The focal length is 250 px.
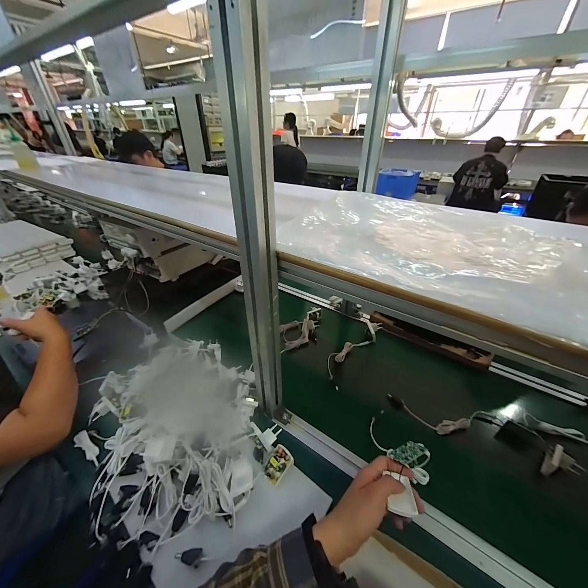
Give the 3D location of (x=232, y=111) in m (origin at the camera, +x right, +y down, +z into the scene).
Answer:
(-0.064, -0.191, 0.261)

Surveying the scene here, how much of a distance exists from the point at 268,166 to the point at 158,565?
1.947 ft

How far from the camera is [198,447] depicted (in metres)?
0.44

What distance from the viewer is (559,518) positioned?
491 mm

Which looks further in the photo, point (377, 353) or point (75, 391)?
point (377, 353)

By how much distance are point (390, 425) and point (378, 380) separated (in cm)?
18.8

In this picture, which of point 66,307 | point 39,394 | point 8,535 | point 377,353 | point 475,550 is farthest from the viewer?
point 377,353

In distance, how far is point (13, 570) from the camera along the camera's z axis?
2.132 feet

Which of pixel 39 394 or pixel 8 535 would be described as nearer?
pixel 39 394

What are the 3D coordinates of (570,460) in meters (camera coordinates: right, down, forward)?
(0.537, 0.324, 0.482)

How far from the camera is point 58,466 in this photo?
634mm

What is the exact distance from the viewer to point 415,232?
0.42 meters

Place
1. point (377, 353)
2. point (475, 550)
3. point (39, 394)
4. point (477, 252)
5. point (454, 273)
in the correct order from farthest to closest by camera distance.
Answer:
point (377, 353) → point (39, 394) → point (475, 550) → point (477, 252) → point (454, 273)

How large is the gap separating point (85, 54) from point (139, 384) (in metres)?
1.93

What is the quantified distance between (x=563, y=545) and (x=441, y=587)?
1.156ft

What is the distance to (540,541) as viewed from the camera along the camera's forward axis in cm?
53.1

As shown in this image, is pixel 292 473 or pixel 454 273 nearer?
pixel 454 273

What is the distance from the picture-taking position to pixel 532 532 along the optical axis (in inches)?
21.51

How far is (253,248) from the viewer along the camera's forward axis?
1.114 feet

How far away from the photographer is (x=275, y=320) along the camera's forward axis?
0.43 meters

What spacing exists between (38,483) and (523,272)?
1.06 m

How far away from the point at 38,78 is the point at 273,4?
170.7 cm

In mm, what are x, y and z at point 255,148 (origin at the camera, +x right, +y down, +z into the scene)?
(-43, -163, 278)
